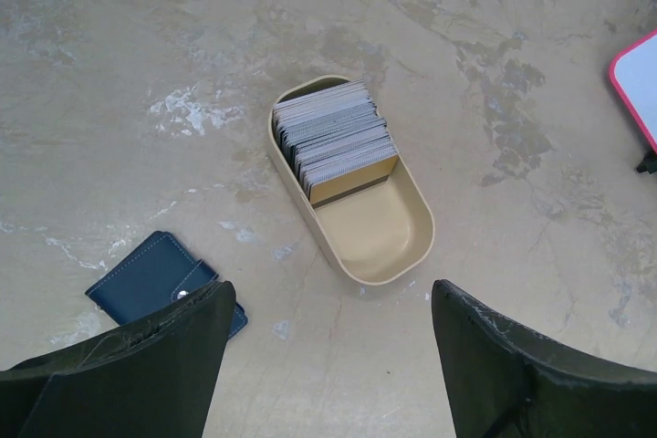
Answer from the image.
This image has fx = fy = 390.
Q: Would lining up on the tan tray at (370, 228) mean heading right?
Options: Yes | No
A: Yes
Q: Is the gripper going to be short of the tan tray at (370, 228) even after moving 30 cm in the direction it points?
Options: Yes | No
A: No
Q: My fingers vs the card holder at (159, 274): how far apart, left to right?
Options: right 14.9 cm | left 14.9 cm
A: left 14.9 cm
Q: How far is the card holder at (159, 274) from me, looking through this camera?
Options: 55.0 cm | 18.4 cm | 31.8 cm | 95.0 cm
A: 31.8 cm
